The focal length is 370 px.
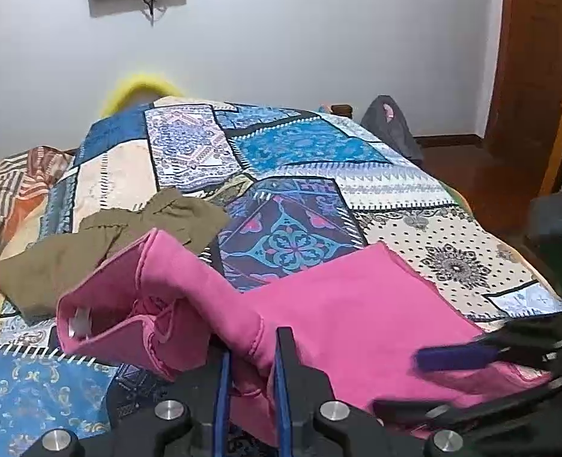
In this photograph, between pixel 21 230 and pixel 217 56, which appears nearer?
pixel 21 230

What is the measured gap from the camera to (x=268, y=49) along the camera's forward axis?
5.248 ft

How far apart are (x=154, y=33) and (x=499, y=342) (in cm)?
164.8

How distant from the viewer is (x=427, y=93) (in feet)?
6.666

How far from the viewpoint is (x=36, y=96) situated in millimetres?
1307

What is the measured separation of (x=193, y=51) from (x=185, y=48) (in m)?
0.036

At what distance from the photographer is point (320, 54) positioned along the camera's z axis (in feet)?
5.565

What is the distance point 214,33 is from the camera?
1473mm

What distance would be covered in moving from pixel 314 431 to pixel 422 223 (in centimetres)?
53.0

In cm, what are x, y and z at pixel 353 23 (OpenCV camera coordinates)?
(38.2, -104.3, 164.6)

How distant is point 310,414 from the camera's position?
3.07 inches

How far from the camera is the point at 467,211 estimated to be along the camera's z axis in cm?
61.4

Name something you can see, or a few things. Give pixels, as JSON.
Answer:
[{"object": "pink pants", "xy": [348, 316]}]

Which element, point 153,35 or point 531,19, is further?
point 531,19

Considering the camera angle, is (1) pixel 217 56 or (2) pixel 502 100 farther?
(2) pixel 502 100

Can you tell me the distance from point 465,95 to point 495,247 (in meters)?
2.067

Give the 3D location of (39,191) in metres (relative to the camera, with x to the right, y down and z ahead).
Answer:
(-0.665, -0.110, 0.861)

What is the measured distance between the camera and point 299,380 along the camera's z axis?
0.303 ft
